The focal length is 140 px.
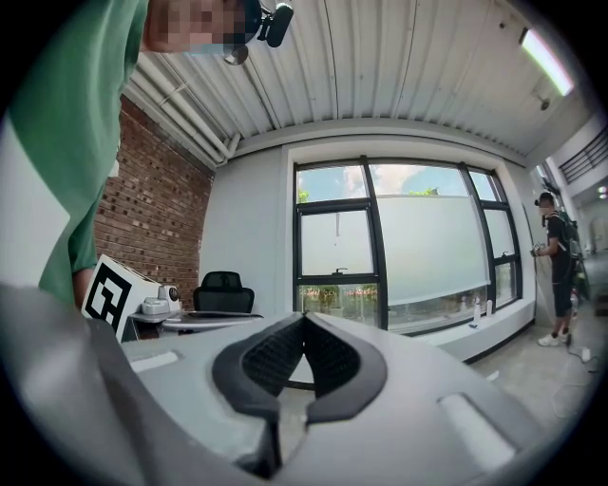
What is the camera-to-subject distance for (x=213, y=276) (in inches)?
41.49

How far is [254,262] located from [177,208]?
3.435ft

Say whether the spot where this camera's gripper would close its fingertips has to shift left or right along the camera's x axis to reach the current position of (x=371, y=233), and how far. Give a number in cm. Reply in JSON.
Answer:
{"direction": "right", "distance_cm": 72.0}

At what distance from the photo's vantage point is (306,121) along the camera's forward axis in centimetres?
143.5

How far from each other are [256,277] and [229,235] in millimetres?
576

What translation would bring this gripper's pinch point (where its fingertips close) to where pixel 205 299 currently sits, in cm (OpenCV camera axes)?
(-81.6, 41.4, 88.9)

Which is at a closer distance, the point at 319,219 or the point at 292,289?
the point at 292,289

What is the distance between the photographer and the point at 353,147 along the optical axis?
1505mm

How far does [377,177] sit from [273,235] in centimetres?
147.8

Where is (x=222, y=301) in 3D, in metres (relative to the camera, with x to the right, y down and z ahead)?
(-0.687, 0.486, 1.044)

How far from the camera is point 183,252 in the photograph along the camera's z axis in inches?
50.80

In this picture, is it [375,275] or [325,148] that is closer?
[375,275]

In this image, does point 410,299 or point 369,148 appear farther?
point 369,148

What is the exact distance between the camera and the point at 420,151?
54.47 inches

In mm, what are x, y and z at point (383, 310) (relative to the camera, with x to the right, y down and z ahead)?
(781, 683, 1254)

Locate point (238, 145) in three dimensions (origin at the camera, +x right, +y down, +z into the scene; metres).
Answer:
(-0.895, -1.313, 1.605)

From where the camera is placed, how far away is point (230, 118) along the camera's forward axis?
127.6 cm

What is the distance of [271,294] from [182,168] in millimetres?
1719

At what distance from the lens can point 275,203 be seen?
1.444m

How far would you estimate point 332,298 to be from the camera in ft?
4.770

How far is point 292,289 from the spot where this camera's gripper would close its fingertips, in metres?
1.413

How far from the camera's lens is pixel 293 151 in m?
1.576

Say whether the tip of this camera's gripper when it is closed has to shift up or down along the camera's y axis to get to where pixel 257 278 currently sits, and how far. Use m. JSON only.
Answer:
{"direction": "down", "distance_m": 0.291}

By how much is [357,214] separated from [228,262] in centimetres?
152.0

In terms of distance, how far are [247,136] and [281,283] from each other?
1.918m
